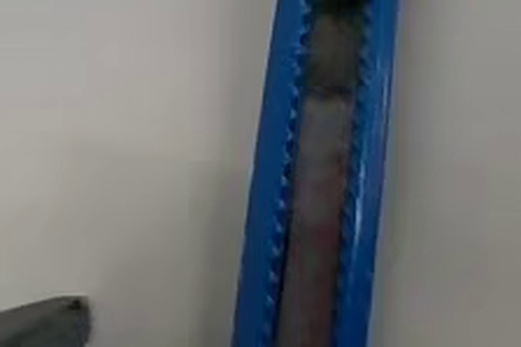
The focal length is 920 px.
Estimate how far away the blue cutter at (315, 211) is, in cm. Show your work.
Real size ≈ 1.4 cm
Edges: (250, 204), (377, 218)
Size in pixels = √((377 - 250)² + (218 - 204)²) = 128 px
Depth = focal length × real size / size in pixels = 920 × 1.4 / 128 = 10.1 cm
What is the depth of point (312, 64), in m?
0.106
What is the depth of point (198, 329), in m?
0.106
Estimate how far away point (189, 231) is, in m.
0.109
